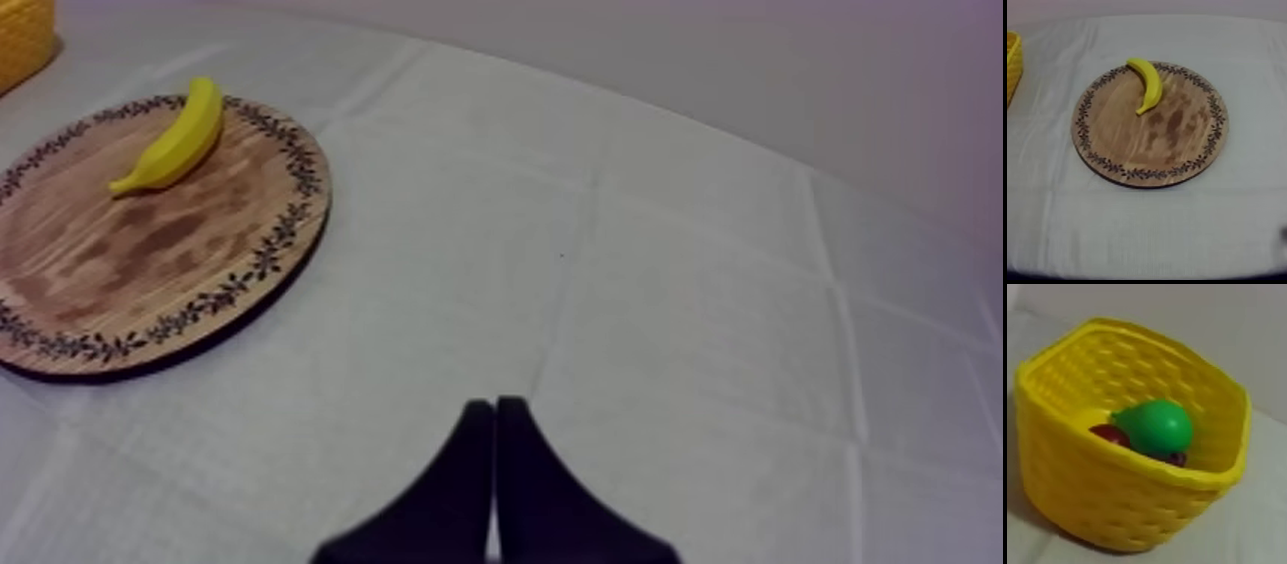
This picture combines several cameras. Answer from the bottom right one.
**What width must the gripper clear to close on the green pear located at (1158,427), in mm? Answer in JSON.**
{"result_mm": 65}

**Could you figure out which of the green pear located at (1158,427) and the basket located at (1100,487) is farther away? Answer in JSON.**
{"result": "green pear"}

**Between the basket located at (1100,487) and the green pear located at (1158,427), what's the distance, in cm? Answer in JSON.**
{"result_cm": 13.5}

